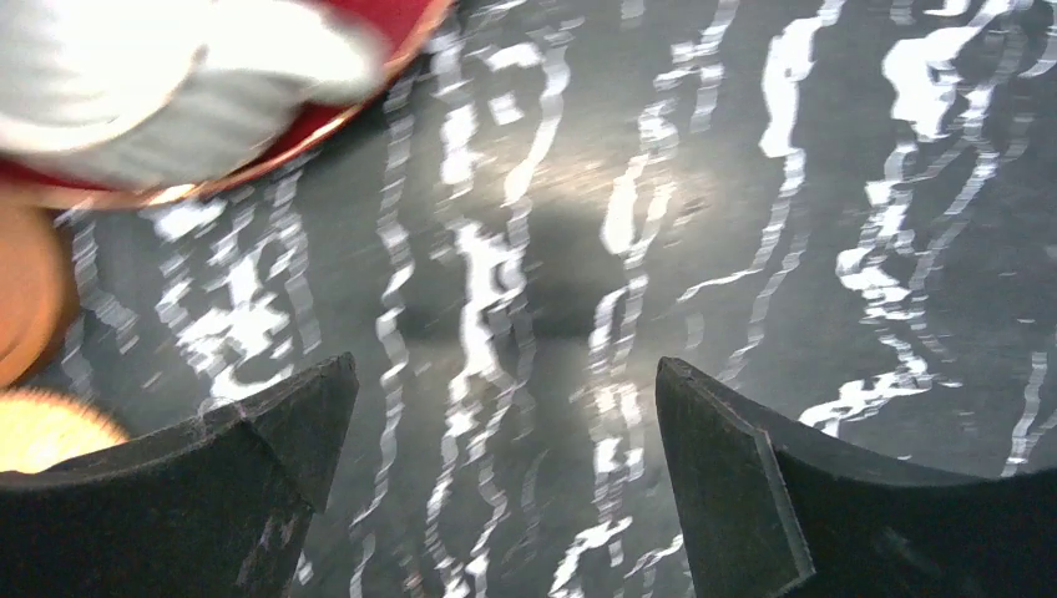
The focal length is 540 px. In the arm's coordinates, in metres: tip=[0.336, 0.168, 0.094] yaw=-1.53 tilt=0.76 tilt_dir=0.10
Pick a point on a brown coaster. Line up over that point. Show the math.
Brown coaster: at (38, 287)
Going straight down, the gripper lands at: (518, 323)
Offset right in the image ~ -0.197 m
Offset up in the image ~ 0.017 m
Image right, in the arm's axes = (cos(yaw), sin(yaw)) = (cos(-1.53), sin(-1.53)) = (0.041, -0.999)
Image up, in the arm's axes = (-sin(yaw), cos(yaw)) = (0.999, 0.041)
Move = offset right * image right + offset up * image up = -0.197 * (0.041, -0.999) + 0.017 * (0.999, 0.041) = (0.009, 0.198) m
New position = tip + move = (0.336, 0.168) + (0.009, 0.198) = (0.345, 0.366) m
Distance to move = sqrt(0.009**2 + 0.198**2) = 0.198 m
Lined up to begin with (within 0.02 m)? 0.198 >= 0.02, so no
